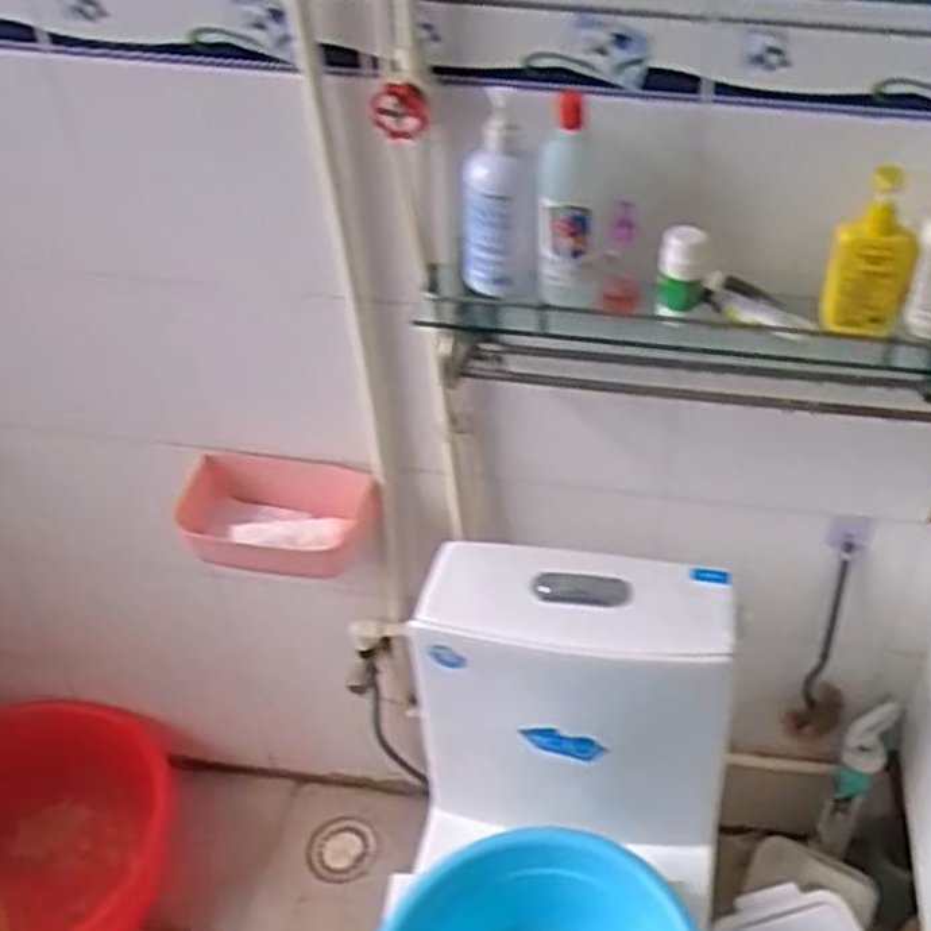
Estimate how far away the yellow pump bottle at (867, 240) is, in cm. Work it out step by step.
Opposite edges: (895, 164), (852, 335)
True size ≈ 16.8 cm
Size in the image = √((895 − 852)² + (335 − 164)²) = 176 px
Focal length ≈ 980 px
Depth = focal length × true size ÷ size in the image = 980 × 16.8 ÷ 176 = 93.5 cm
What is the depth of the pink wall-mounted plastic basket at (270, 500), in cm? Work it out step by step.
Opposite edges: (175, 503), (371, 527)
True size ≈ 25.7 cm
Size in the image = √((371 − 175)² + (527 − 503)²) = 197 px
Depth = focal length × true size ÷ size in the image = 980 × 25.7 ÷ 197 = 127.8 cm
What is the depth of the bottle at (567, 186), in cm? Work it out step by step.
Opposite edges: (561, 91), (568, 307)
True size ≈ 20.8 cm
Size in the image = √((568 − 561)² + (307 − 91)²) = 216 px
Depth = focal length × true size ÷ size in the image = 980 × 20.8 ÷ 216 = 94.4 cm
